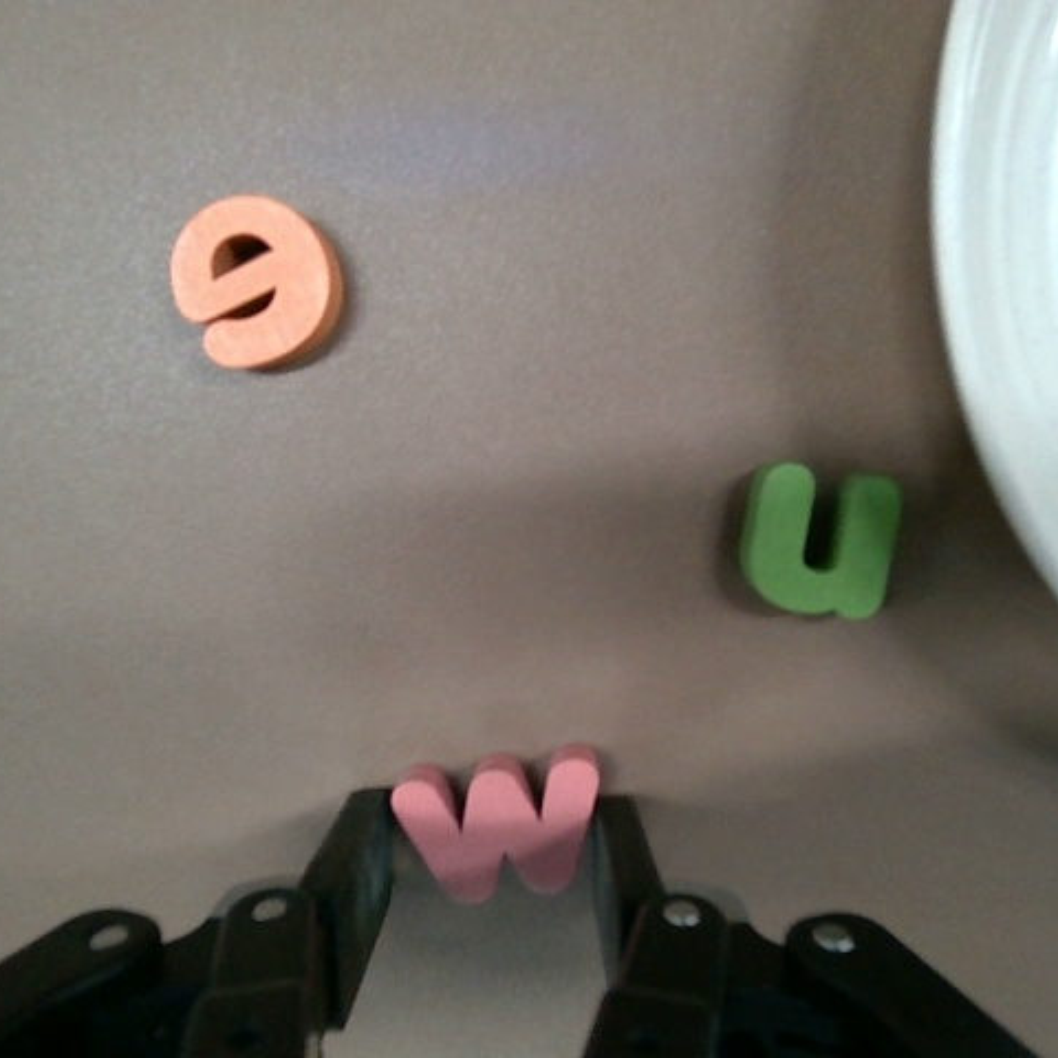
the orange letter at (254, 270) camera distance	134 mm
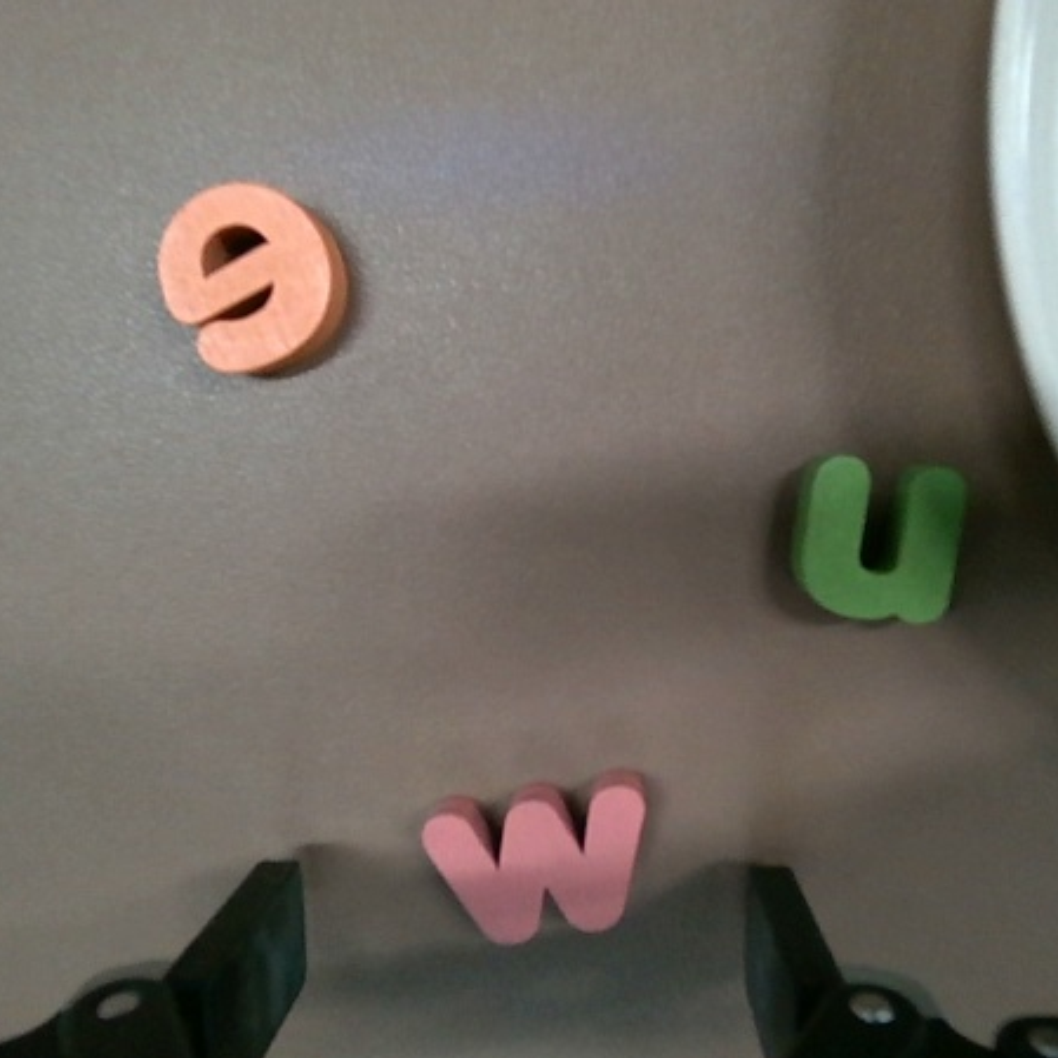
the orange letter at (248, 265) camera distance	131 mm
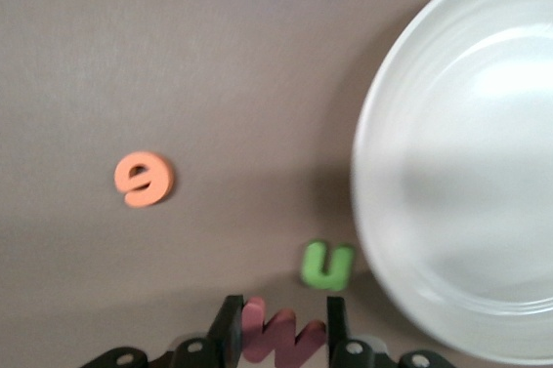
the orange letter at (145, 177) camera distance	182 mm
